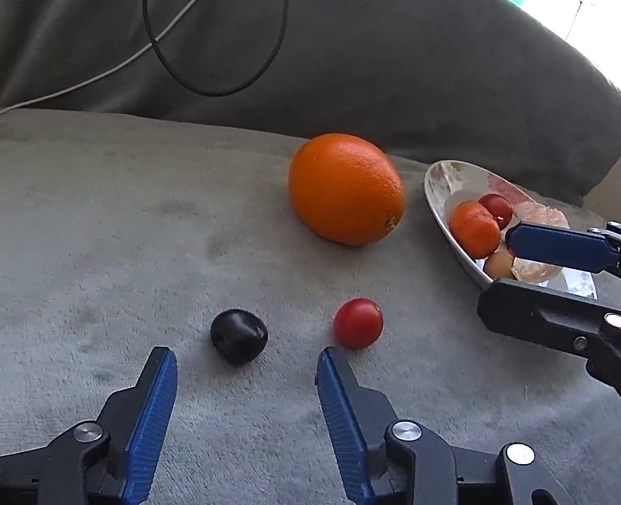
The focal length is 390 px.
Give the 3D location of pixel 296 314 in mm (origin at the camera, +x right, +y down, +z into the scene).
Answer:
(-7, 31, 195)

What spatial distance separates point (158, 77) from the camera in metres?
0.274

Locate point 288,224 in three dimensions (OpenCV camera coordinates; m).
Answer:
(-0.013, -0.017, 0.238)

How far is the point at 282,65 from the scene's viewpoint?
295 millimetres

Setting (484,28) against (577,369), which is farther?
(484,28)

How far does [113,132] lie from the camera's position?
0.810ft

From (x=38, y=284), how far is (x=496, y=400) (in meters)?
0.246

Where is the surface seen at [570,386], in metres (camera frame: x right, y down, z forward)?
(0.186, 0.090, 0.219)

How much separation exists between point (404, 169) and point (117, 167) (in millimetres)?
240

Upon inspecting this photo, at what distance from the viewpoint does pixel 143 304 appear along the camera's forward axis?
0.166 m

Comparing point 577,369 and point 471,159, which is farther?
point 471,159

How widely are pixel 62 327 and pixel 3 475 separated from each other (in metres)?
0.100

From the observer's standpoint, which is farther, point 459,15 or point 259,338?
point 459,15

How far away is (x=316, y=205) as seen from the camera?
216mm

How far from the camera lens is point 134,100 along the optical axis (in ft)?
0.916

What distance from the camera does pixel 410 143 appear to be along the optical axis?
0.385 metres

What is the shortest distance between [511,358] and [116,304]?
22.9 centimetres

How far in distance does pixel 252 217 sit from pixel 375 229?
73 millimetres

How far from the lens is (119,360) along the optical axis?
143 millimetres

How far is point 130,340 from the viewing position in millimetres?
152

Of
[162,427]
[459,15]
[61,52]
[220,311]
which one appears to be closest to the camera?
[162,427]

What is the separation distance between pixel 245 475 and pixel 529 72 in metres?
0.442

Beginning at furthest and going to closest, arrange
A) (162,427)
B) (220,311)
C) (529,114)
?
(529,114), (220,311), (162,427)
